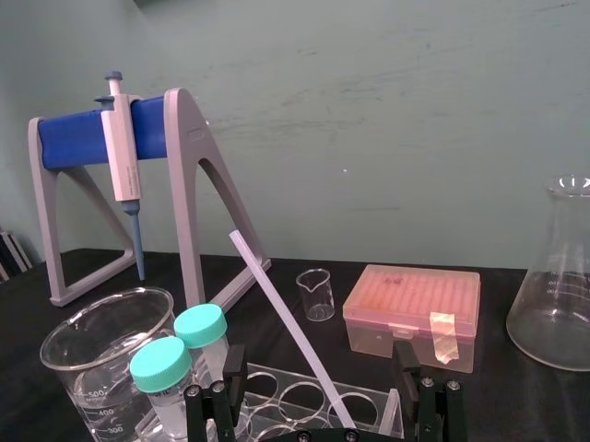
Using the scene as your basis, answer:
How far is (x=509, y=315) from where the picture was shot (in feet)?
1.124

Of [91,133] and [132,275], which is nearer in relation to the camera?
[91,133]

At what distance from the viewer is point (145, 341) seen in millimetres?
241

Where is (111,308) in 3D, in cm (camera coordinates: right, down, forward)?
(-15.9, 7.0, 30.5)

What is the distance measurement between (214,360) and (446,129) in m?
0.562

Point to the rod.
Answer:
[290, 326]

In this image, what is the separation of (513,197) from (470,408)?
1.542 ft

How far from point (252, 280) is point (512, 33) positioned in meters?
0.530

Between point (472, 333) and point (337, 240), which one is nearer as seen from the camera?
point (472, 333)

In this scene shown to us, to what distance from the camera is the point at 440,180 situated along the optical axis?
0.675 metres

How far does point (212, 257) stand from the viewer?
631mm

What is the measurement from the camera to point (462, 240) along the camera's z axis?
2.323 ft

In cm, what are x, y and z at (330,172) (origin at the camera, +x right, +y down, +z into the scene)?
(6.7, -11.4, 76.2)

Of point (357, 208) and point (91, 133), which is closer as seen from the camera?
point (91, 133)

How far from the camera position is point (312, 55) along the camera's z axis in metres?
0.671

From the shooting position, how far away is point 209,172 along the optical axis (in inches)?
17.85

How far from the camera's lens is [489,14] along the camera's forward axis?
0.538 m

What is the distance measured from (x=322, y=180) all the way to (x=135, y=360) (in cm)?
60.8
